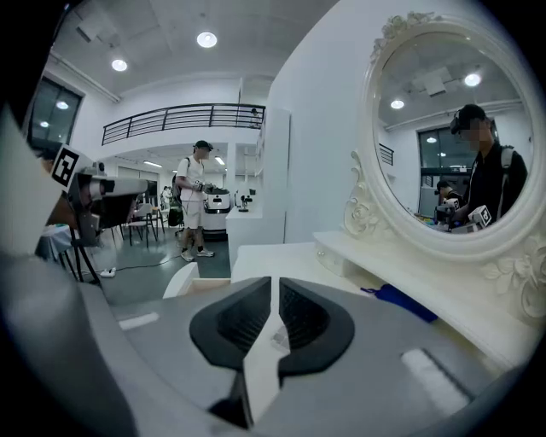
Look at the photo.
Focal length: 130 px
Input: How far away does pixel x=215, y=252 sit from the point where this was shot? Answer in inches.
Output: 77.9 in
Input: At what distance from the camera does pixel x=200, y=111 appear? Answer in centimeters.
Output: 281.2 cm
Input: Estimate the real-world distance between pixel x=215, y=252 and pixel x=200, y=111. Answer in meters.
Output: 3.915 m
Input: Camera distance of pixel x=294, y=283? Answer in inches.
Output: 3.6 in
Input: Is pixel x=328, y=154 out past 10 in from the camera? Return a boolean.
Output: True
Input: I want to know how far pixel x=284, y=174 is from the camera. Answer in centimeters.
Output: 124.2 cm
